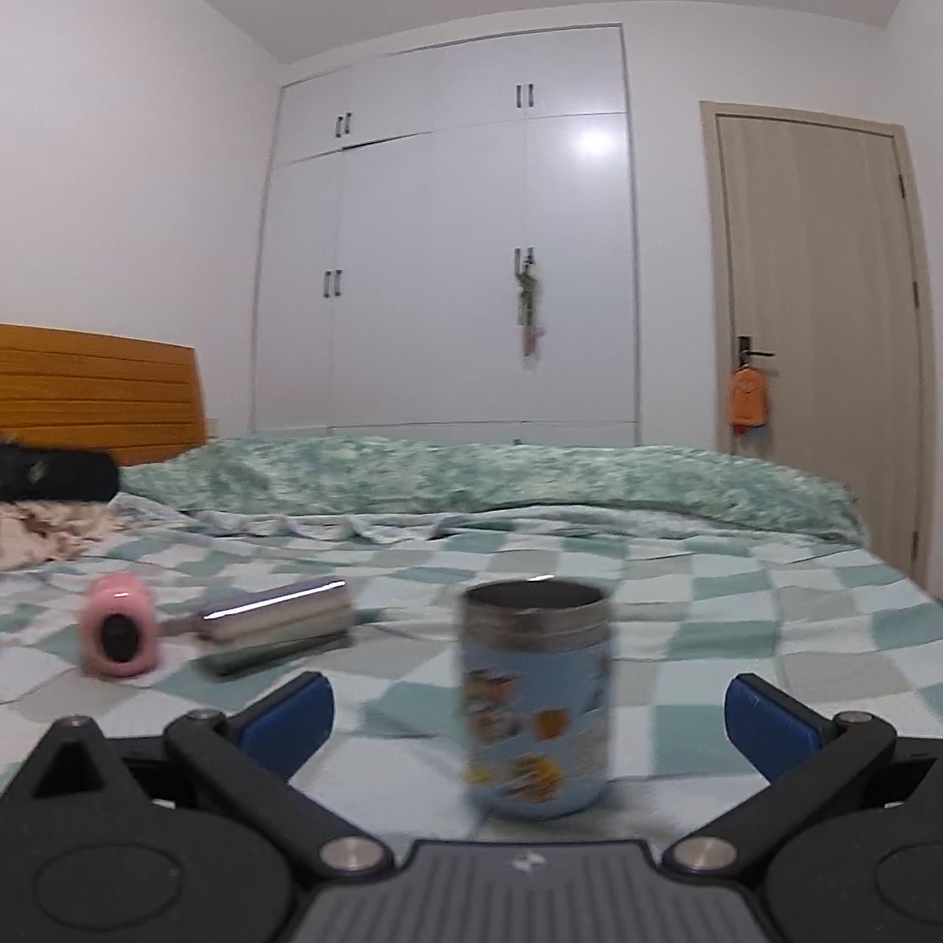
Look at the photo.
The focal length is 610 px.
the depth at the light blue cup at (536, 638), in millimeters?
About 269 millimeters
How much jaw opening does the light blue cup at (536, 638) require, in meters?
About 0.072 meters
